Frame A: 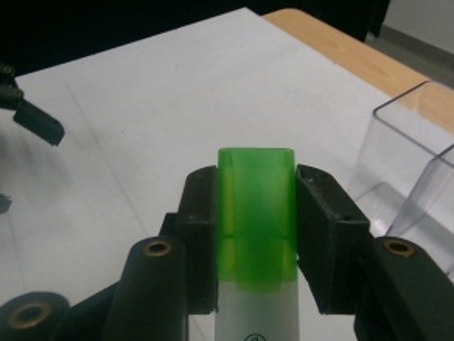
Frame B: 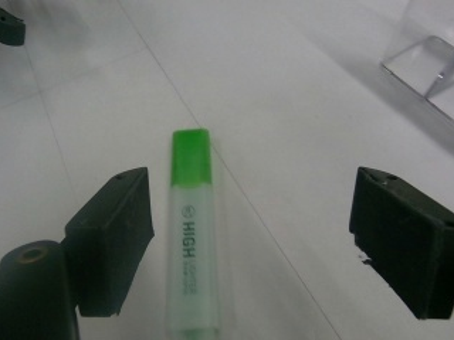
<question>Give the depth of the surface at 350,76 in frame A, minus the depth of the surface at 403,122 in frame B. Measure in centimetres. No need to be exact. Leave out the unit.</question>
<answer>20</answer>
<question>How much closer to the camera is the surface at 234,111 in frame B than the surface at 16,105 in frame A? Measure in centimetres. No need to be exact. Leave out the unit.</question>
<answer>5</answer>
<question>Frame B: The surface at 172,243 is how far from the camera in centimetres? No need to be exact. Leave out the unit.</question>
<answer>16</answer>
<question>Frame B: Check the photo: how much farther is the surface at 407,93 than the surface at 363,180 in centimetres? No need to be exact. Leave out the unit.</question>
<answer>12</answer>
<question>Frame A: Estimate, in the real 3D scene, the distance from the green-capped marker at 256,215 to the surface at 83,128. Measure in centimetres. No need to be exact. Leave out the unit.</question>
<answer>31</answer>
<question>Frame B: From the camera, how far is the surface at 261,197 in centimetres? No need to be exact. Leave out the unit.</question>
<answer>18</answer>
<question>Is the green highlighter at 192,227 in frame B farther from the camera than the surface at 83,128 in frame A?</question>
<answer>No.</answer>
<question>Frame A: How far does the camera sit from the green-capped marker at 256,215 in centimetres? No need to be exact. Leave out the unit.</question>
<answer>9</answer>
